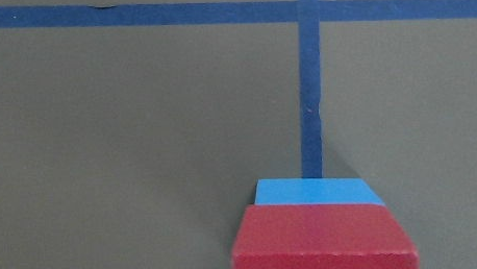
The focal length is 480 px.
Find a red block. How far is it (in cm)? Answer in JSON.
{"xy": [308, 261], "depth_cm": 13.0}
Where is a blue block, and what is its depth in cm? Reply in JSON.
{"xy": [267, 191], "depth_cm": 20.7}
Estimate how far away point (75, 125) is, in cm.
22.7
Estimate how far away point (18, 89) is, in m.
0.227
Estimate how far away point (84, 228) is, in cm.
22.7
